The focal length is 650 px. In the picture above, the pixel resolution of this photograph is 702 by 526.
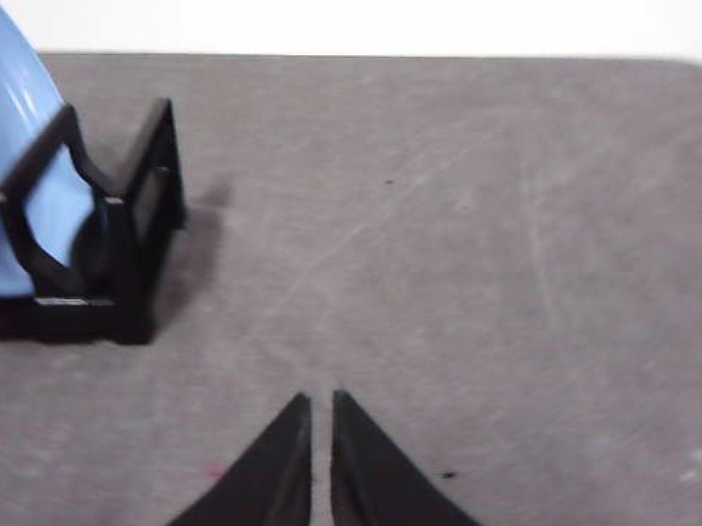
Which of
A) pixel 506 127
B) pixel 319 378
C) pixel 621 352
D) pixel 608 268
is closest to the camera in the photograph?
pixel 319 378

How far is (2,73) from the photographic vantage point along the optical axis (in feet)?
1.210

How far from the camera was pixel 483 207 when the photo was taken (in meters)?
0.426

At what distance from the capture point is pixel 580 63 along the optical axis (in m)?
0.686

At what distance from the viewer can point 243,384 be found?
288 millimetres

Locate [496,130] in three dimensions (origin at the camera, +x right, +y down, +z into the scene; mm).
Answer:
(116, -107, 531)

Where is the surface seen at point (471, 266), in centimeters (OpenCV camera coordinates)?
(6.7, 0.2, 36.9)

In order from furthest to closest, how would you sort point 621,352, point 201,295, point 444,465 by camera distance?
point 201,295 > point 621,352 > point 444,465

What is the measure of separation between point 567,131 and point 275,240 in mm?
278

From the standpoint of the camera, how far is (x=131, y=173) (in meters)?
0.284

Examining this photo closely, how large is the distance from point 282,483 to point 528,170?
1.370 feet

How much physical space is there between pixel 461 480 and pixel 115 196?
177 mm

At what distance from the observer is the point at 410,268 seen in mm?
367

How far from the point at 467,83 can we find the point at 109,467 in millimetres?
492

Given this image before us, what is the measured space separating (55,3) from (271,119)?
0.294m

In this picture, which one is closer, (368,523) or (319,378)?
(368,523)

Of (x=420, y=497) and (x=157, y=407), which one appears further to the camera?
(x=157, y=407)

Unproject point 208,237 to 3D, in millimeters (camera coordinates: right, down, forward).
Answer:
(-85, -15, 386)

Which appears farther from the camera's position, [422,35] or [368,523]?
[422,35]

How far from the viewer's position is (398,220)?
409 millimetres

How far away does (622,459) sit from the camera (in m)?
0.263

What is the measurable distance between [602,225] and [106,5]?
0.525 meters

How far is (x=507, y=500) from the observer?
0.245m
